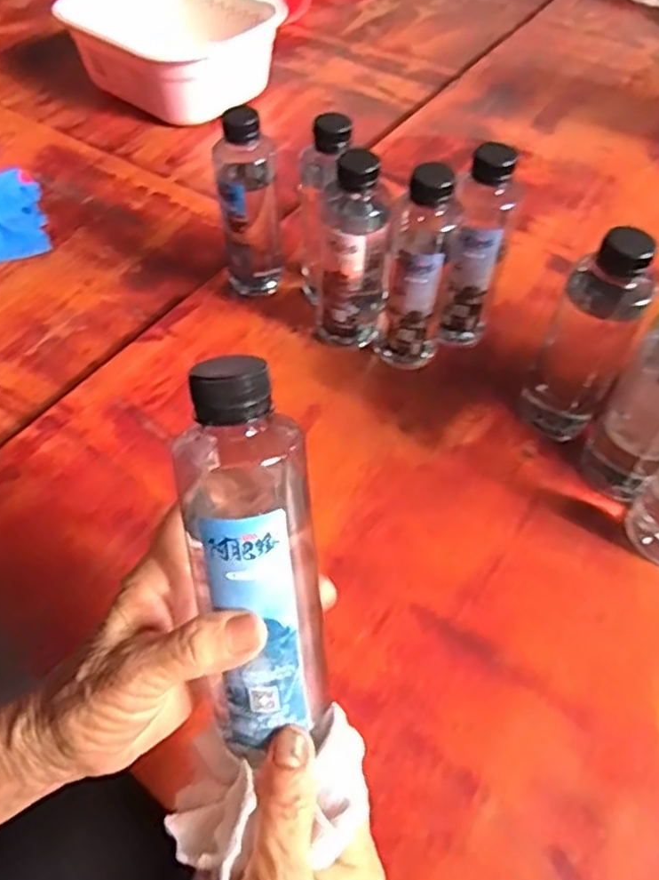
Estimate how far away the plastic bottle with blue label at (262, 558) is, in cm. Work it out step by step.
Edge pixels: (210, 360), (254, 764)
Physical size ≈ 16.8 cm
Apparent size = √((254 − 210)² + (764 − 360)²) = 406 px
Focal length ≈ 670 px
Depth = focal length × physical size / apparent size = 670 × 16.8 / 406 = 27.7 cm
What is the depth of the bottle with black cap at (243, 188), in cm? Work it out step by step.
Edge pixels: (239, 105), (253, 297)
Physical size ≈ 17.4 cm
Apparent size = √((253 − 239)² + (297 − 105)²) = 193 px
Depth = focal length × physical size / apparent size = 670 × 17.4 / 193 = 60.4 cm
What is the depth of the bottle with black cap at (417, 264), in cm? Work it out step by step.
Edge pixels: (435, 161), (399, 367)
Physical size ≈ 16.6 cm
Apparent size = √((435 − 399)² + (367 − 161)²) = 209 px
Depth = focal length × physical size / apparent size = 670 × 16.6 / 209 = 53.2 cm
